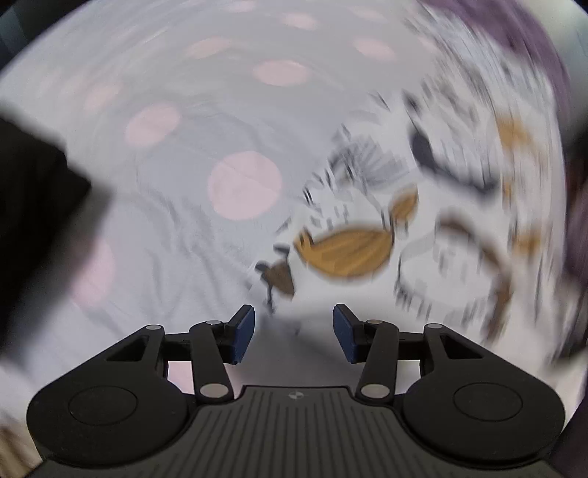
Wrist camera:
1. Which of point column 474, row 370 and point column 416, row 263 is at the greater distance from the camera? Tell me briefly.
Point column 416, row 263 lies farther out.
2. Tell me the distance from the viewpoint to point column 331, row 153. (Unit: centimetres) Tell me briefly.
Estimated at 26.5 cm.
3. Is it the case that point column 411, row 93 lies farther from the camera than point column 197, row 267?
Yes.
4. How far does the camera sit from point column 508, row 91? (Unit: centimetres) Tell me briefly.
36.1 cm, roughly.
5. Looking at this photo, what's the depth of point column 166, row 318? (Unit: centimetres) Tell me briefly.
It's roughly 20.1 cm from the lens.
